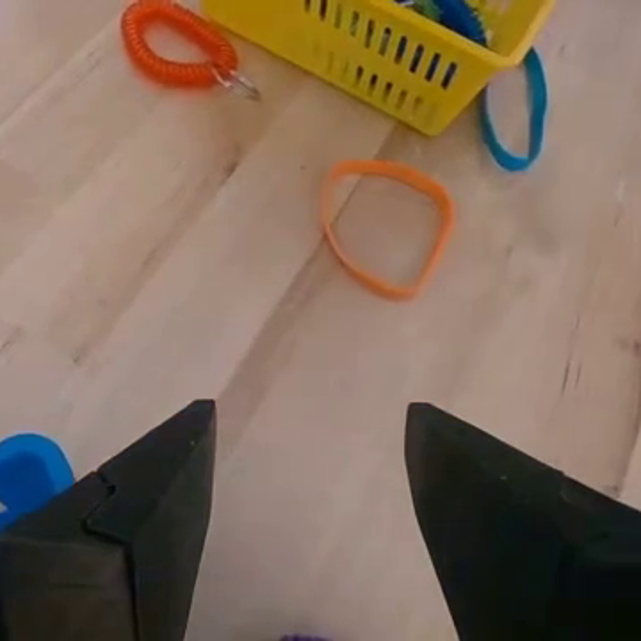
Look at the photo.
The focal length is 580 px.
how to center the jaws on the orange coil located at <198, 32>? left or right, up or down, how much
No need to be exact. 2 inches left and 3 inches up should do it.
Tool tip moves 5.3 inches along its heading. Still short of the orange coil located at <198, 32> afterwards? Yep.
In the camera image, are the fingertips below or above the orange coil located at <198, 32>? The fingertips appear below the orange coil located at <198, 32> in the camera image.
